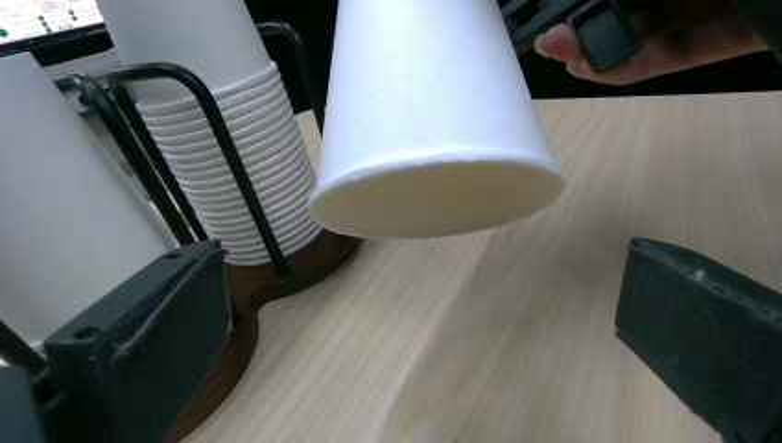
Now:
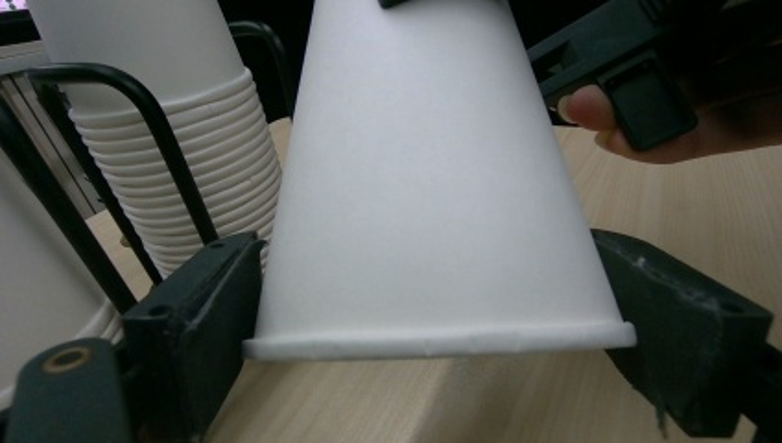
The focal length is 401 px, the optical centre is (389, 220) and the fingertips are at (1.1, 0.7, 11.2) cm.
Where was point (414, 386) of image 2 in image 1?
[426, 310]
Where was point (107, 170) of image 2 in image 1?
[167, 151]
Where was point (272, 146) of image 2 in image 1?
[296, 127]
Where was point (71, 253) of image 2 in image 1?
[149, 207]
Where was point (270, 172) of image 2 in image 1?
[295, 148]
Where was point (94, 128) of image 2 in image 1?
[157, 116]
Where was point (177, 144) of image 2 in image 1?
[225, 124]
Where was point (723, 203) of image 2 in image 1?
[706, 146]
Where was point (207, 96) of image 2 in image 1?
[243, 84]
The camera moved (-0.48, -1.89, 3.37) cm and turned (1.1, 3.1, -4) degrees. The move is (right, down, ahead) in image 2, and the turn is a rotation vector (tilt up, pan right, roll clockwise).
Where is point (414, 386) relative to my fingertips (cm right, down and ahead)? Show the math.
Match in image 1: (426, 310)
Lens distortion: small
With the camera's turn undone = (426, 310) rotated by (-1.1, -3.1, 4) degrees = (398, 319)
Parallax in y = 319 - 386 = -67 px
Pixels from centre = 319 - 220 = 99 px
Depth = (focal length * move down - pixels from centre * move ahead) / parallax = (401 * (-1.89) - 99 * 3.37) / (-67) = (-757.89 - 333.63) / (-67) = -1091.52 / (-67) = 16.3 cm
Right of the camera = (x - centre x) * depth / focal length = (414 - 389) * 16.3 / 401 = 1.0 cm
Down from the camera = (y - centre y) * depth / focal length = (386 - 220) * 16.3 / 401 = 6.7 cm
Offset = (right, down, depth) - fingertips = (1.0, 6.7, 16.3) - (1.1, 0.7, 11.2) = (-0.1, 6.0, 5.1) cm
Between the fingers? no
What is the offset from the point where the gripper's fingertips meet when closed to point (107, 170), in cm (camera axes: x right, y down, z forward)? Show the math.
Match in image 1: (167, 151)
Lens distortion: small
With the camera's turn undone = (167, 151) rotated by (-1.1, -3.1, 4) degrees = (144, 140)
Parallax in x = 144 - 107 = 37 px
Pixels from centre = 144 - 389 = -245 px
Depth = (focal length * move right - pixels from centre * move ahead) / parallax = (401 * (-0.48) - (-245) * 3.37) / 37 = (-192.48 - (-825.65)) / 37 = 633.17 / 37 = 17.1 cm
Right of the camera = (x - centre x) * depth / focal length = (107 - 389) * 17.1 / 401 = -12.0 cm
Down from the camera = (y - centre y) * depth / focal length = (170 - 220) * 17.1 / 401 = -2.1 cm
Offset = (right, down, depth) - fingertips = (-12.0, -2.1, 17.1) - (1.1, 0.7, 11.2) = (-13.1, -2.8, 5.9) cm
Between the fingers? no
